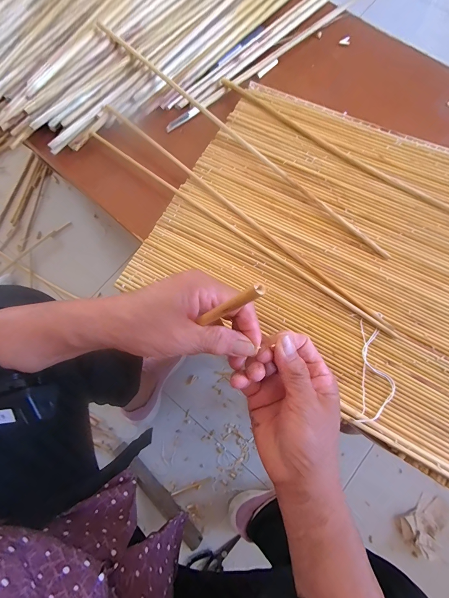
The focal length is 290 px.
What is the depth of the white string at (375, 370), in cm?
34.8
